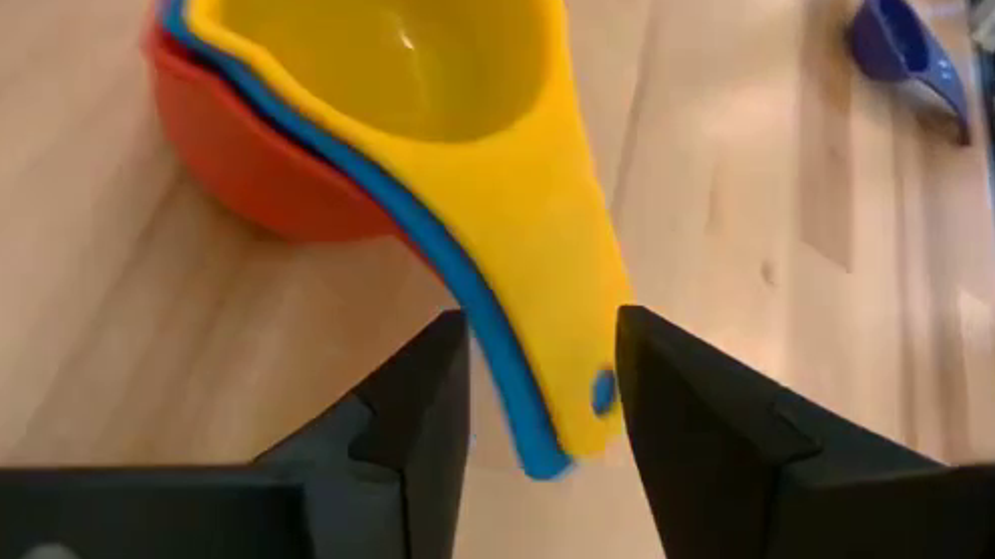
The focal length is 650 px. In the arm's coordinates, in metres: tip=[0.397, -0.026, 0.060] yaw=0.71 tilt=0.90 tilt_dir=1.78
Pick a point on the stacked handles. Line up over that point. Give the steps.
Stacked handles: at (567, 338)
Going straight down, the gripper lands at: (510, 349)
Gap right in the image ≈ 0.014 m
Gap up in the image ≈ 0.004 m
Image right, in the arm's axes = (cos(yaw), sin(yaw)) = (cos(0.71), sin(0.71)) = (0.758, 0.652)
Image up, in the arm's axes = (-sin(yaw), cos(yaw)) = (-0.652, 0.758)
Move = gap right · image right + gap up · image up = 0.014 · (0.758, 0.652) + 0.004 · (-0.652, 0.758) = (0.008, 0.012) m
Target = tip + move = (0.397, -0.026) + (0.008, 0.012) = (0.405, -0.014) m
Distance to move = √(0.008² + 0.012²) = 0.014 m
Lined up before the move (within 0.02 m)? 0.014 < 0.02, so yes
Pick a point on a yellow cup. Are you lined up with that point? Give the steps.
Yellow cup: at (376, 5)
Going straight down, the gripper lands at: (510, 349)
Gap right in the image ≈ -0.022 m
Gap up in the image ≈ 0.086 m
Image right, in the arm's axes = (cos(yaw), sin(yaw)) = (cos(0.71), sin(0.71)) = (0.758, 0.652)
Image up, in the arm's axes = (-sin(yaw), cos(yaw)) = (-0.652, 0.758)
Move = gap right · image right + gap up · image up = -0.022 · (0.758, 0.652) + 0.086 · (-0.652, 0.758) = (-0.073, 0.051) m
Target = tip + move = (0.397, -0.026) + (-0.073, 0.051) = (0.324, 0.025) m
Distance to move = √((-0.073)² + 0.051²) = 0.089 m
Lined up (within 0.02 m)? 0.089 ≥ 0.02, so no
